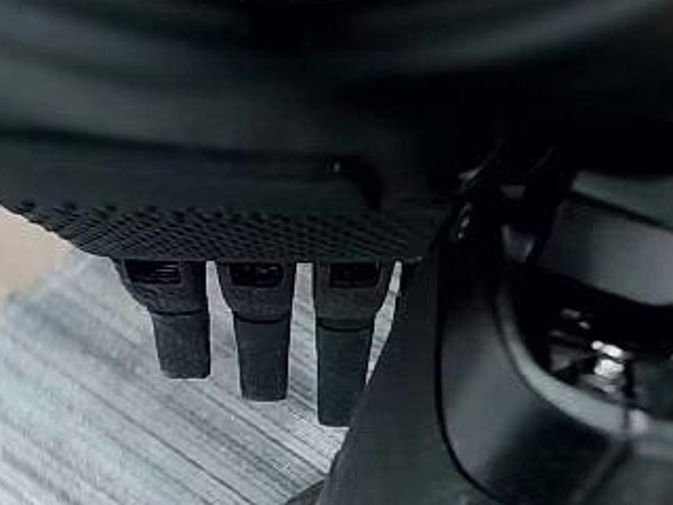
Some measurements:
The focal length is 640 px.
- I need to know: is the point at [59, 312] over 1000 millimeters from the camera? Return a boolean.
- false
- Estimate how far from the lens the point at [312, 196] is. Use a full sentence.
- The distance from the camera to the point at [312, 196] is 66 millimeters.
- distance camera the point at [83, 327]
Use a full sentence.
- The point at [83, 327] has a depth from the camera of 582 millimeters.
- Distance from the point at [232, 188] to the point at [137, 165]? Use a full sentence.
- The point at [137, 165] and the point at [232, 188] are 9 millimeters apart.
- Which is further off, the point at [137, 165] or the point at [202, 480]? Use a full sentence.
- Of the point at [137, 165] and the point at [202, 480], the more remote from the camera is the point at [202, 480].
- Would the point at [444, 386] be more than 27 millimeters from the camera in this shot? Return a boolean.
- true
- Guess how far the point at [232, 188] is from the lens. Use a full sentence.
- The image puts the point at [232, 188] at a depth of 66 millimeters.
